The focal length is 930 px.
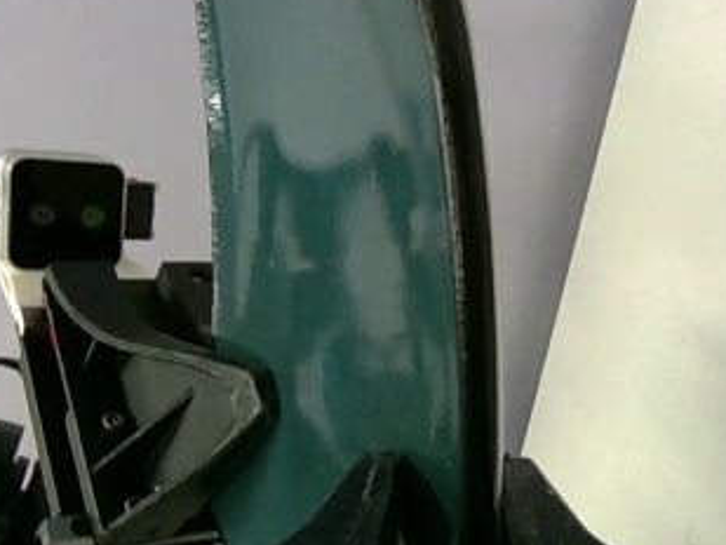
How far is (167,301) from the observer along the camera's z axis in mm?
327

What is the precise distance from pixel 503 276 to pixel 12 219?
0.490 metres

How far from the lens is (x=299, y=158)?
7.43 inches

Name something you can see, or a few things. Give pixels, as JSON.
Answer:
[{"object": "plate", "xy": [334, 229]}]

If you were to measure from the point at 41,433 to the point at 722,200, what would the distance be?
0.370 m

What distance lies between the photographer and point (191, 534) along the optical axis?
0.281 m

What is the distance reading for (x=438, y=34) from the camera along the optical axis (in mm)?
120

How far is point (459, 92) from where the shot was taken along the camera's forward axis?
118mm

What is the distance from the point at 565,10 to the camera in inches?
27.97

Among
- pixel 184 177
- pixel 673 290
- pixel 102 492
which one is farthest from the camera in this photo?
pixel 184 177

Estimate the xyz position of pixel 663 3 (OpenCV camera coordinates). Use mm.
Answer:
(202, -180, 616)

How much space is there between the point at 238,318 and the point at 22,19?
50.7 centimetres

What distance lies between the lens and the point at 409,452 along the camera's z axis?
13.8 centimetres

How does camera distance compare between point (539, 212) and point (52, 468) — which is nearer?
point (52, 468)

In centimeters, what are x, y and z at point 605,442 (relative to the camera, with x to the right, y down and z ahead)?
(16.1, 11.3, 59.9)

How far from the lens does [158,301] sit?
0.326 metres

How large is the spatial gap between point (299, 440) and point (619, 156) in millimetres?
496

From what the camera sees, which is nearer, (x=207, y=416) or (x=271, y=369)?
(x=271, y=369)
